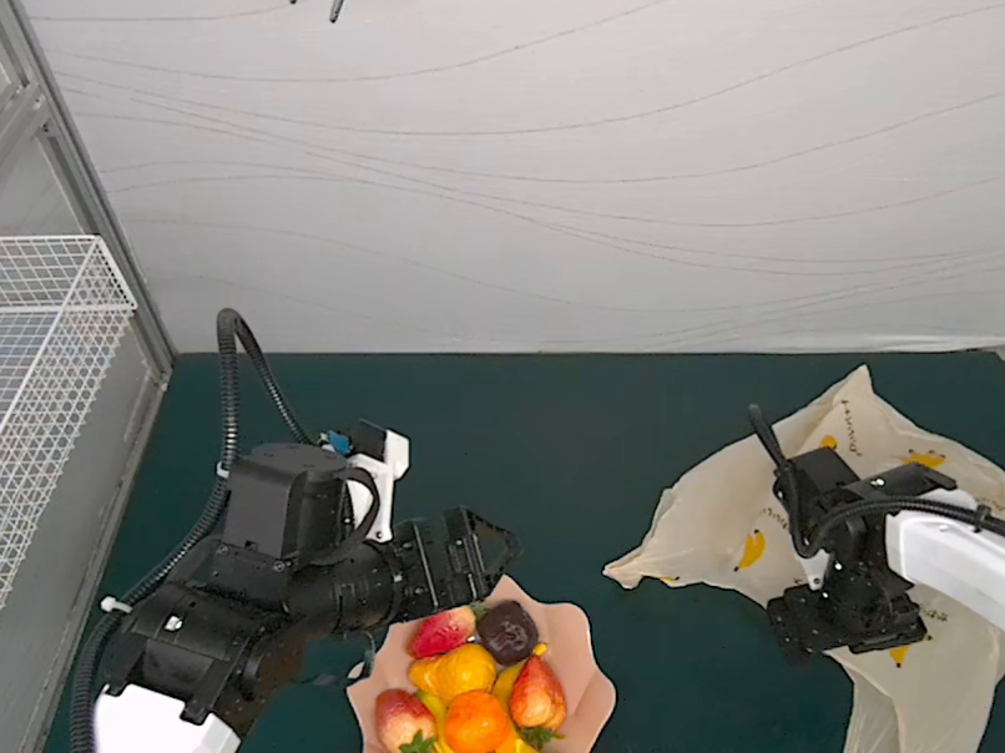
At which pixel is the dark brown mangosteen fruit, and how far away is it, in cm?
(509, 632), 89.6 cm
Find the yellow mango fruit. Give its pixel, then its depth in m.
(468, 670), 0.879 m
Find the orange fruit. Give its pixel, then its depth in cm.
(475, 723), 83.0 cm
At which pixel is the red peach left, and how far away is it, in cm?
(405, 724), 83.9 cm
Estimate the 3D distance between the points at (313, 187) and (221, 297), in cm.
23.5
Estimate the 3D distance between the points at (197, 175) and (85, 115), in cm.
12.5
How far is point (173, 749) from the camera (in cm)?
45.2
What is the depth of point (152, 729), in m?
0.458
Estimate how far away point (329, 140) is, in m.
1.044
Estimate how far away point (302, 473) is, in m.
0.531
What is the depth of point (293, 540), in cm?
54.1
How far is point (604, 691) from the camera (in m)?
0.874
